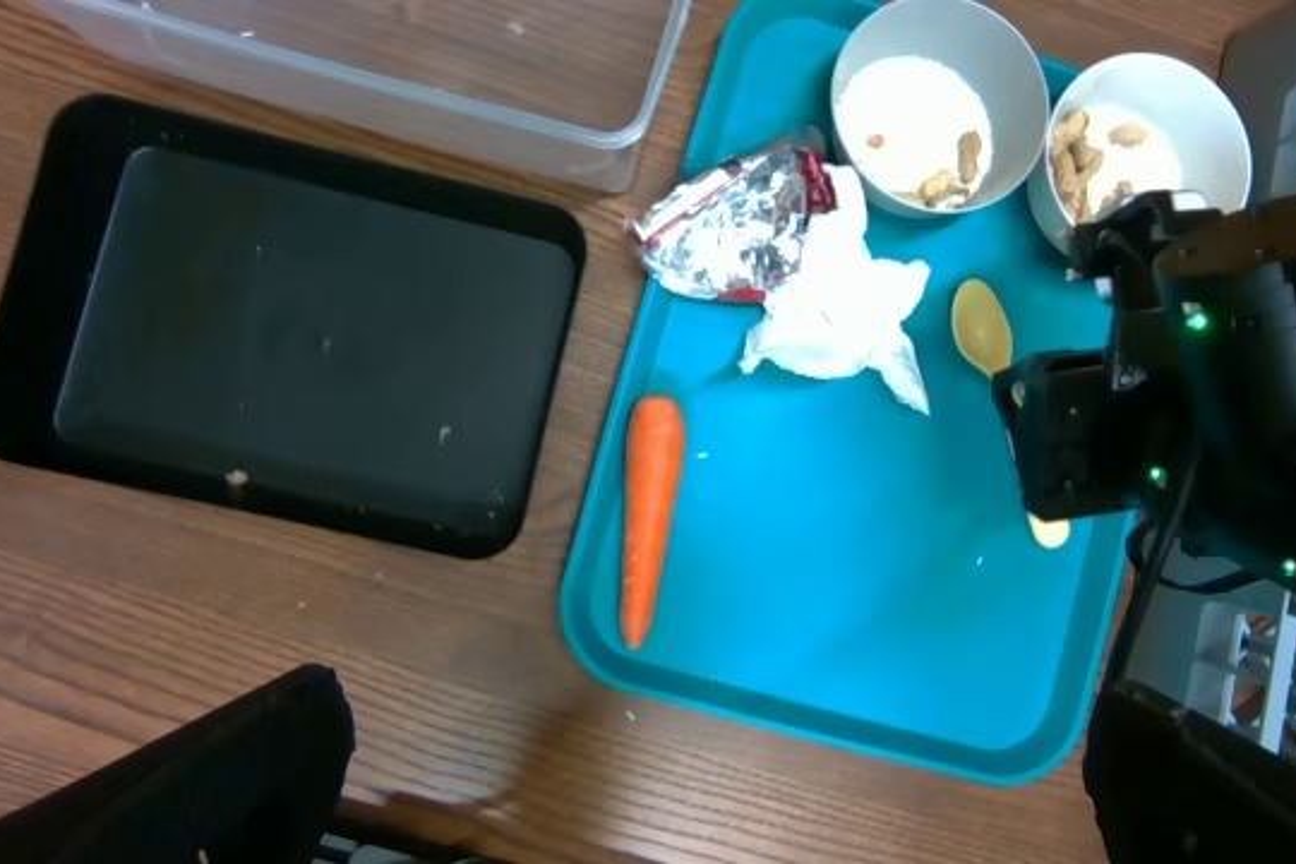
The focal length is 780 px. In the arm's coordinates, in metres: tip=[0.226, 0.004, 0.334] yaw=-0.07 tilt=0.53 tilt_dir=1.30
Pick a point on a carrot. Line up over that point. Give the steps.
Carrot: at (649, 512)
Going straight down, the gripper lands at: (648, 533)
Offset right in the image ≈ 0.000 m
Offset up in the image ≈ 0.011 m
Image right, in the arm's axes = (cos(yaw), sin(yaw)) = (cos(-0.07), sin(-0.07)) = (0.998, -0.070)
Image up, in the arm's axes = (-sin(yaw), cos(yaw)) = (0.070, 0.998)
Move = offset right × image right + offset up × image up = 0.000 × (0.998, -0.070) + 0.011 × (0.070, 0.998) = (0.001, 0.011) m
New position = tip + move = (0.226, 0.004) + (0.001, 0.011) = (0.227, 0.015) m
Length of the move = √(0.001² + 0.011²) = 0.011 m
Lined up to begin with (within 0.02 m)? 0.011 < 0.02, so yes
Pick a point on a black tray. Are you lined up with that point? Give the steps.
Black tray: at (286, 325)
Going straight down, the gripper lands at: (648, 533)
Offset right in the image ≈ -0.196 m
Offset up in the image ≈ 0.111 m
Image right, in the arm's axes = (cos(yaw), sin(yaw)) = (cos(-0.07), sin(-0.07)) = (0.998, -0.070)
Image up, in the arm's axes = (-sin(yaw), cos(yaw)) = (0.070, 0.998)
Move = offset right × image right + offset up × image up = -0.196 × (0.998, -0.070) + 0.111 × (0.070, 0.998) = (-0.188, 0.124) m
New position = tip + move = (0.226, 0.004) + (-0.188, 0.124) = (0.038, 0.128) m
Length of the move = √((-0.188)² + 0.124²) = 0.225 m
Lined up (within 0.02 m)? 0.225 ≥ 0.02, so no
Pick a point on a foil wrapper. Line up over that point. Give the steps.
Foil wrapper: at (738, 217)
Going straight down, the gripper lands at: (648, 533)
Offset right in the image ≈ 0.044 m
Offset up in the image ≈ 0.168 m
Image right, in the arm's axes = (cos(yaw), sin(yaw)) = (cos(-0.07), sin(-0.07)) = (0.998, -0.070)
Image up, in the arm's axes = (-sin(yaw), cos(yaw)) = (0.070, 0.998)
Move = offset right × image right + offset up × image up = 0.044 × (0.998, -0.070) + 0.168 × (0.070, 0.998) = (0.056, 0.165) m
New position = tip + move = (0.226, 0.004) + (0.056, 0.165) = (0.282, 0.169) m
Length of the move = √(0.056² + 0.165²) = 0.174 m
Lined up to begin with (within 0.02 m)? 0.174 ≥ 0.02, so no
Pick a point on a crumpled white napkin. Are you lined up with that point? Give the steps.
Crumpled white napkin: at (843, 313)
Going straight down, the gripper lands at: (648, 533)
Offset right in the image ≈ 0.103 m
Offset up in the image ≈ 0.119 m
Image right, in the arm's axes = (cos(yaw), sin(yaw)) = (cos(-0.07), sin(-0.07)) = (0.998, -0.070)
Image up, in the arm's axes = (-sin(yaw), cos(yaw)) = (0.070, 0.998)
Move = offset right × image right + offset up × image up = 0.103 × (0.998, -0.070) + 0.119 × (0.070, 0.998) = (0.111, 0.112) m
New position = tip + move = (0.226, 0.004) + (0.111, 0.112) = (0.337, 0.116) m
Length of the move = √(0.111² + 0.112²) = 0.158 m
Lined up (within 0.02 m)? 0.158 ≥ 0.02, so no
